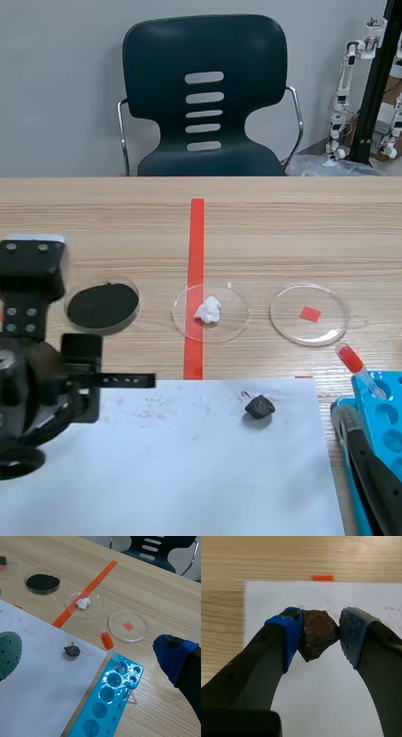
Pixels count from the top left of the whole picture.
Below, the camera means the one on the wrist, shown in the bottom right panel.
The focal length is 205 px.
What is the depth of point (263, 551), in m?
0.187
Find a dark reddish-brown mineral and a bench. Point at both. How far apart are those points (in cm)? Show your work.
Dark reddish-brown mineral: pixel (315, 638), depth ≈ 12.5 cm
Bench: pixel (213, 556), depth ≈ 18.9 cm
Gap in the image plane ≈ 11.5 cm
Depth gap = 18.9 − 12.5 = 6.4 cm
Straight-line distance = √(gap in the image plane² + depth gap²) = √(11.5² + 6.4²) = 13.2 cm
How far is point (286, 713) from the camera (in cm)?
18.5
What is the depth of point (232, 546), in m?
0.189
